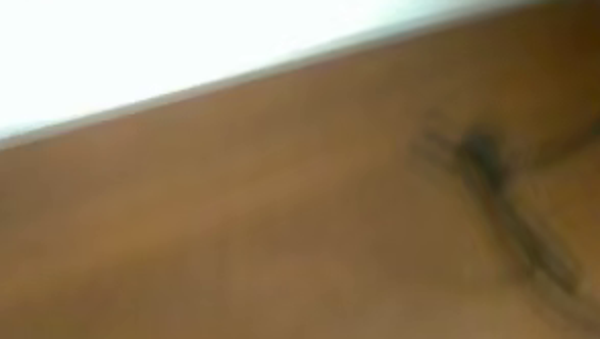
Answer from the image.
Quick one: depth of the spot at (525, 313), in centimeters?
61.3 centimeters, roughly.
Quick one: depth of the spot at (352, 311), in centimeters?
57.0 centimeters, roughly.
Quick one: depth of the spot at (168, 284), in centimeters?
54.6 centimeters, roughly.
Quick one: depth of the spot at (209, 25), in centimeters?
61.9 centimeters, roughly.
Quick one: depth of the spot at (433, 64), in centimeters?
78.0 centimeters, roughly.
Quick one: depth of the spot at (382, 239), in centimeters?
62.2 centimeters, roughly.
